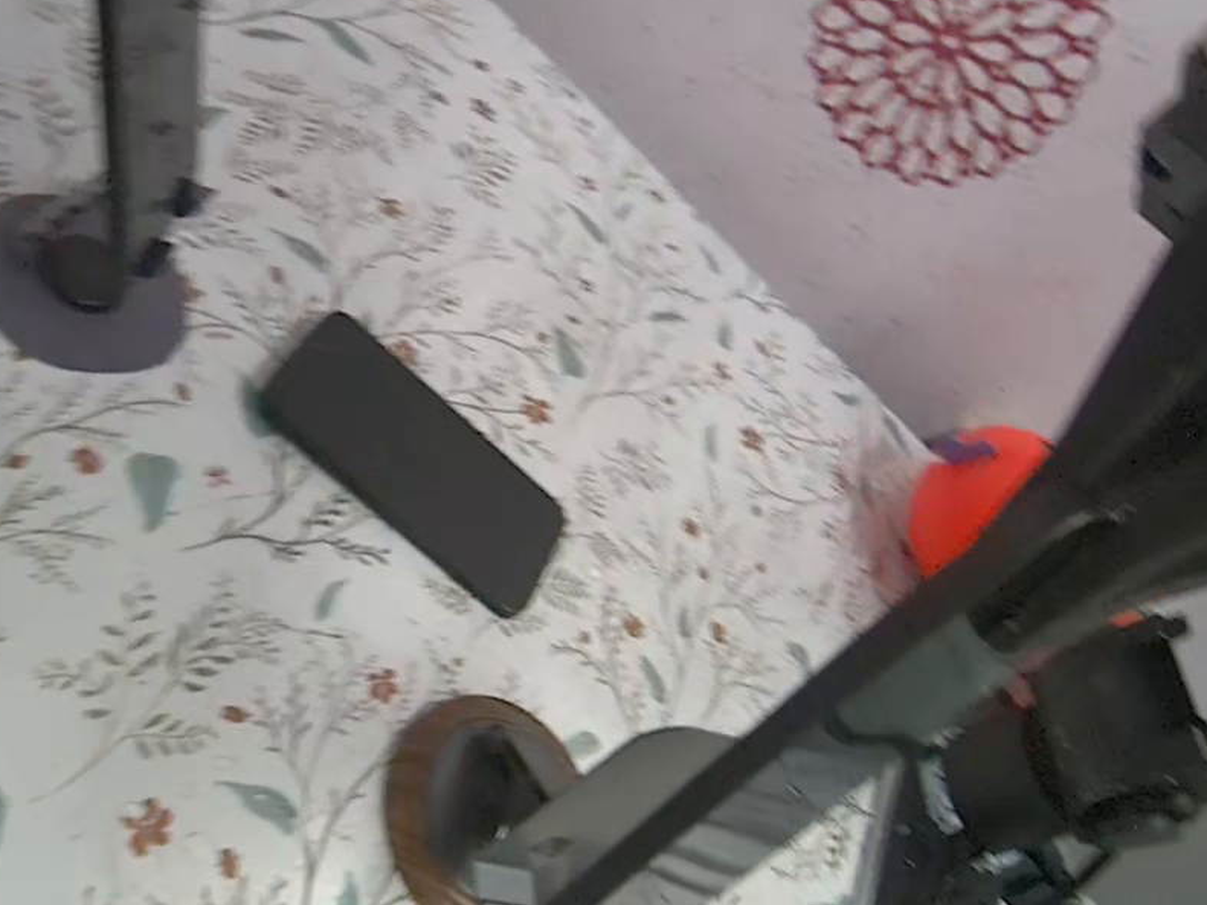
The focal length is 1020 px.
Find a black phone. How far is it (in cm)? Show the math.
Location: (348, 402)
Edges: (292, 352), (541, 576)
Size in pixels = sqrt((541 - 292)^2 + (576 - 352)^2) = 335 px
Actual size: about 14.4 cm
Distance from the camera = focal length * actual size / size in pixels = 1020 * 14.4 / 335 = 43.8 cm
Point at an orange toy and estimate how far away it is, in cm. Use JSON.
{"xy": [989, 458], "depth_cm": 59.8}
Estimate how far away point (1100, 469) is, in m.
0.18
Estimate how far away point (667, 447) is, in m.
0.57
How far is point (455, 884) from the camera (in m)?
0.38
